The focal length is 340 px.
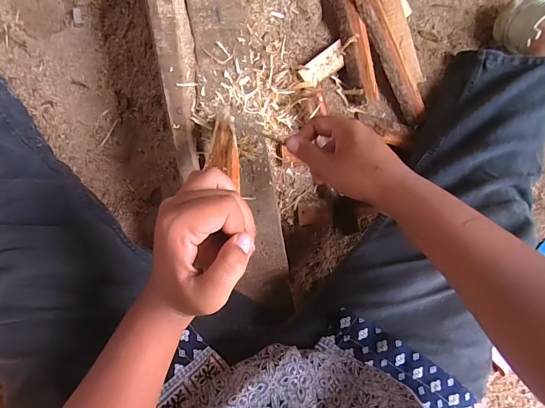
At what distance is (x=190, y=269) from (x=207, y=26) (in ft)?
1.101

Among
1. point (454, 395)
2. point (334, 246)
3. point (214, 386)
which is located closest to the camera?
point (214, 386)

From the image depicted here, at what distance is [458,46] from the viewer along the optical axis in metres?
0.635

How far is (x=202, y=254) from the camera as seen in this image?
0.259 meters

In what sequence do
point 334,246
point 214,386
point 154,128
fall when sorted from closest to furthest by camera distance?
point 214,386 → point 154,128 → point 334,246

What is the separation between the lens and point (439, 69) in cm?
63.2

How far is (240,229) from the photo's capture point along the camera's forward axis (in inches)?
10.42

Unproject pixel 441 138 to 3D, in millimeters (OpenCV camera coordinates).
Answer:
(262, -102, 526)

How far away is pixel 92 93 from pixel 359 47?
44.6cm

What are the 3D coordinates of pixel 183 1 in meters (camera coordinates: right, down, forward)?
(-0.113, -0.256, 0.429)

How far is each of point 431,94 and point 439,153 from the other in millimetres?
161

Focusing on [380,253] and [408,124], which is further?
[408,124]

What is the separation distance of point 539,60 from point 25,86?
834 millimetres

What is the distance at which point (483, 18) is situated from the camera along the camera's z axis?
639 mm

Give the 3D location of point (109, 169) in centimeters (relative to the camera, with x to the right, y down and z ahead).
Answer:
(-27.1, -5.8, 56.4)

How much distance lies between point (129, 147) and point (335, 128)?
369 millimetres

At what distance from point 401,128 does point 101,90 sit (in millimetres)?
505

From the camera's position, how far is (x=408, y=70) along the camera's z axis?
0.595m

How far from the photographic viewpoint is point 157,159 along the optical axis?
1.819 feet

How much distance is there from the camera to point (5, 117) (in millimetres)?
499

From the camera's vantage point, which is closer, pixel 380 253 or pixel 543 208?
pixel 380 253

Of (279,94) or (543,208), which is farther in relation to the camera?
(543,208)

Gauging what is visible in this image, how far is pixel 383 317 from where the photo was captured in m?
0.385
